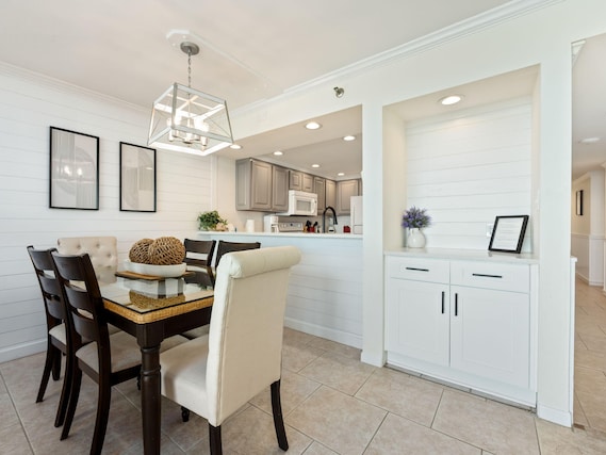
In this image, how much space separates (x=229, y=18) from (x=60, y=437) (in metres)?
2.66

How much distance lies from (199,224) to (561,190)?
3.58 metres

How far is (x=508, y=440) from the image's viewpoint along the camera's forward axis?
1572 mm

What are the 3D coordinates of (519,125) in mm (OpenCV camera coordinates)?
(1667, -793, 2298)

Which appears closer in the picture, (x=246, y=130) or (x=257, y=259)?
(x=257, y=259)

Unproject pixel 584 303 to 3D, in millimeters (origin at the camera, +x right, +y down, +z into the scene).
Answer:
(4106, 1109, 4400)

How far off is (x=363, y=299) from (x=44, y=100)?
3382mm

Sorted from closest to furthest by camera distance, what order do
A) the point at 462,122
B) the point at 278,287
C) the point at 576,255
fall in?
1. the point at 278,287
2. the point at 462,122
3. the point at 576,255

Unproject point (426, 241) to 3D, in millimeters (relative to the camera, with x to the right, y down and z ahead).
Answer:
(1125, 127, 2678)

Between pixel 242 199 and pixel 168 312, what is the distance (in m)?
3.24

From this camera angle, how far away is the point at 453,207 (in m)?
2.56

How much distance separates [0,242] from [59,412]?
166 centimetres

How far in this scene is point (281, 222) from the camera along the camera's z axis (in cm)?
571

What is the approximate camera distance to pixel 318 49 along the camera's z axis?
2.19 metres

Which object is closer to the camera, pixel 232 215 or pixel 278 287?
pixel 278 287

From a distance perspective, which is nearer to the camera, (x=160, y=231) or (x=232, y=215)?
(x=160, y=231)

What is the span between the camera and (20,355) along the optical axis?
235cm

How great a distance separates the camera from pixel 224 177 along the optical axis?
4184 millimetres

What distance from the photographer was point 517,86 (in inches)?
81.5

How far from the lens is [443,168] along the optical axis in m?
2.60

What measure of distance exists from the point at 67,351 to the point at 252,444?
1107 mm

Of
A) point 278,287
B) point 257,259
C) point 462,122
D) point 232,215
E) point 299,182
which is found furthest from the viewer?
point 299,182

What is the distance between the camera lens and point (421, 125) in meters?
2.69
